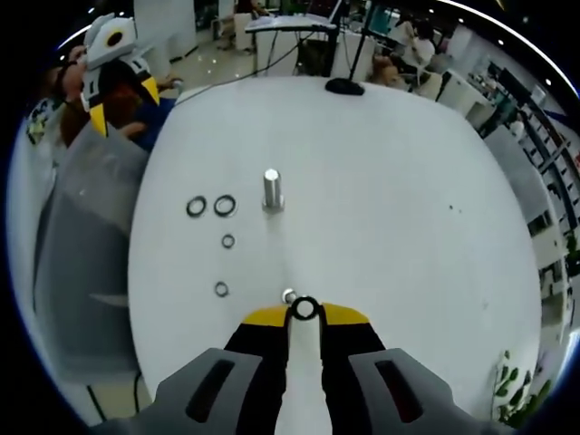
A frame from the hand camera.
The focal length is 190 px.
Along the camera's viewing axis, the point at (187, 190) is 0.266 m out.
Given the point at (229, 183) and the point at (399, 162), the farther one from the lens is the point at (399, 162).
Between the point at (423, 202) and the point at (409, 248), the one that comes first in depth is the point at (409, 248).
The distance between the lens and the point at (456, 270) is 0.242 m.
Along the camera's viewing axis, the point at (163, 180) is 0.271 m out.
